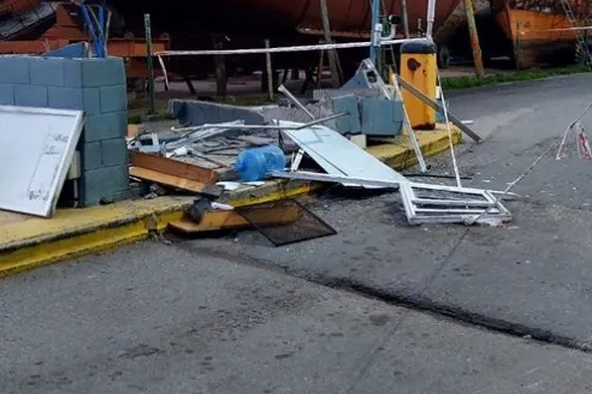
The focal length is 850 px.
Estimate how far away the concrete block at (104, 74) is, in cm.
645.3
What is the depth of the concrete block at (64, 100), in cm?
644.9
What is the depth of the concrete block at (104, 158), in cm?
659.4
